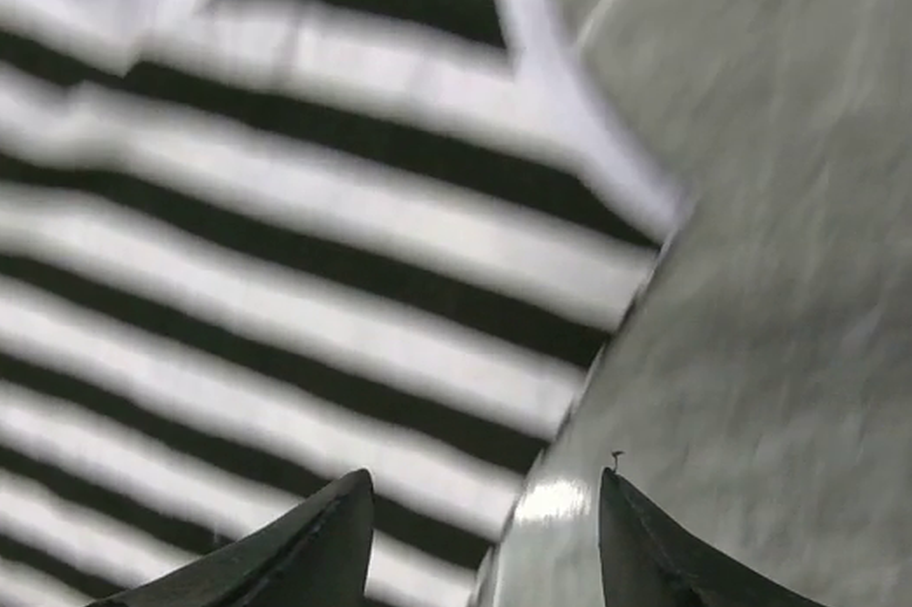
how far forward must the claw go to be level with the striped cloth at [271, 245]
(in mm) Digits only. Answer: 97
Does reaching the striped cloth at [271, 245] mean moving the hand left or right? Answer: left
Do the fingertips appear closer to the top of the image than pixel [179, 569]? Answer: yes
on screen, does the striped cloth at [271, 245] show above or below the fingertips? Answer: above
